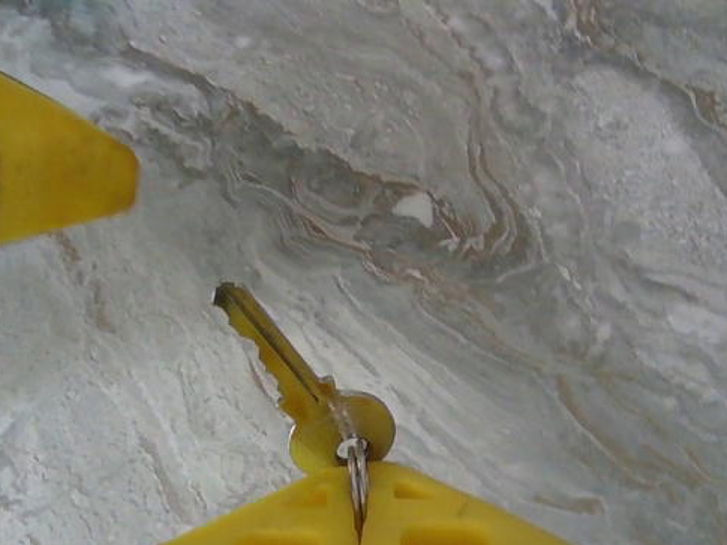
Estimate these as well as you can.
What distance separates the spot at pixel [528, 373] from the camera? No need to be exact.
10 inches
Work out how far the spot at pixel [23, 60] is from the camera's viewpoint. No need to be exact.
16 inches
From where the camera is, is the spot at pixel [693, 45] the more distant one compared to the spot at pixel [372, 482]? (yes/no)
yes
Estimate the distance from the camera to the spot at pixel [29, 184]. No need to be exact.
5 inches
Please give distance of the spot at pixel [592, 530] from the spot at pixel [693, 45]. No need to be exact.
10 inches
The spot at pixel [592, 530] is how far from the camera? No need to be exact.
8 inches
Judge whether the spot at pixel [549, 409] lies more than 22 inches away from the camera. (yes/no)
no
